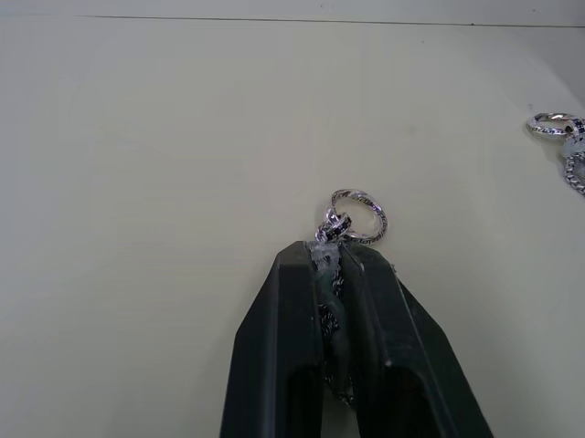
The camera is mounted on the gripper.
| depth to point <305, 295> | 0.07 m. |
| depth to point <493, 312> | 0.09 m. |
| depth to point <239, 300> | 0.09 m. |
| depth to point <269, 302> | 0.07 m. |
